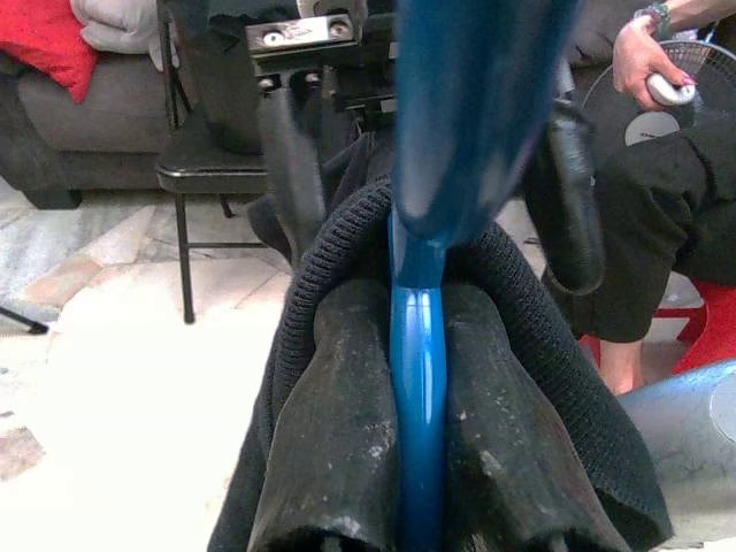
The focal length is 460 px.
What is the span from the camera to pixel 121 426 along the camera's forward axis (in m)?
0.876

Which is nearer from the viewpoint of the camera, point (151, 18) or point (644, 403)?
point (644, 403)

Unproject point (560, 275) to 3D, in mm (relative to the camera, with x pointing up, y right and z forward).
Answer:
(1, 55, 130)

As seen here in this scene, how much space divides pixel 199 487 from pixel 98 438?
225 mm

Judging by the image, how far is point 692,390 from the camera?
10.69 inches

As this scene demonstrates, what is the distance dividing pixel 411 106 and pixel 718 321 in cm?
88.3

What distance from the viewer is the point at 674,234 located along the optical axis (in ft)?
2.062

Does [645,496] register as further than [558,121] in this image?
No

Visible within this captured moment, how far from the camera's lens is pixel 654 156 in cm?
62.7

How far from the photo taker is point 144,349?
1.005 m

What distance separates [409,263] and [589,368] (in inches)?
2.13

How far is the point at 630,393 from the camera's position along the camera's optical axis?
0.289m

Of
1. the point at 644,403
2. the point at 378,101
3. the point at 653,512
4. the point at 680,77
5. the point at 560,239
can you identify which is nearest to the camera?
the point at 653,512

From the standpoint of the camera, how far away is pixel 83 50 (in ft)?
3.460

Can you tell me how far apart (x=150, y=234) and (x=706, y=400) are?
131.3 centimetres

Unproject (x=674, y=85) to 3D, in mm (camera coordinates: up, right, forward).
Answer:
(254, 402, 598)

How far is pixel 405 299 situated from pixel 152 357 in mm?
1044

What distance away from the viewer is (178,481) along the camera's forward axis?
0.807 metres

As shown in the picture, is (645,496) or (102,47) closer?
(645,496)

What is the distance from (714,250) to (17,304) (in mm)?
1400

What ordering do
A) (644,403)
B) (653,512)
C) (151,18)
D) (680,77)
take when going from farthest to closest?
(151,18) → (680,77) → (644,403) → (653,512)

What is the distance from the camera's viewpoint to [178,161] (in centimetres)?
84.9

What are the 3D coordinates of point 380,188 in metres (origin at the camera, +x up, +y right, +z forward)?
(0.017, 0.002, 0.088)
